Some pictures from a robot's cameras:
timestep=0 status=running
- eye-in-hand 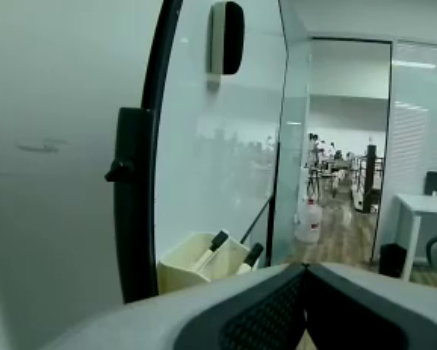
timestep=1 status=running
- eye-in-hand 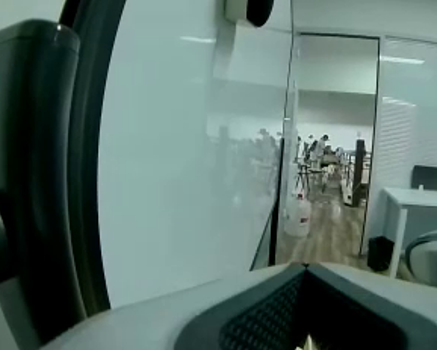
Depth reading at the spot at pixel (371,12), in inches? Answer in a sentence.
As far as I can tell, the spot at pixel (371,12) is 65 in from the camera.
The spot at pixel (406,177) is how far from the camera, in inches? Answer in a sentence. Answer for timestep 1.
The camera sees the spot at pixel (406,177) at a depth of 67 in.
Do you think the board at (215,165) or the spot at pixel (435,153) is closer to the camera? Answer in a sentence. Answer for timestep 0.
Between the board at (215,165) and the spot at pixel (435,153), the one that comes first in depth is the board at (215,165).
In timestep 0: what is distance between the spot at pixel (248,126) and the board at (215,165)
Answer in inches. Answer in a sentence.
The straight-line distance between the spot at pixel (248,126) and the board at (215,165) is 10 in.
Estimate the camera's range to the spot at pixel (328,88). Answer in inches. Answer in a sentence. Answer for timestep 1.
The spot at pixel (328,88) lies at roughly 90 in from the camera.
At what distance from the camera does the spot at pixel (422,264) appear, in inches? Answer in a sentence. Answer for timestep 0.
The distance between the lens and the spot at pixel (422,264) is 61 in.
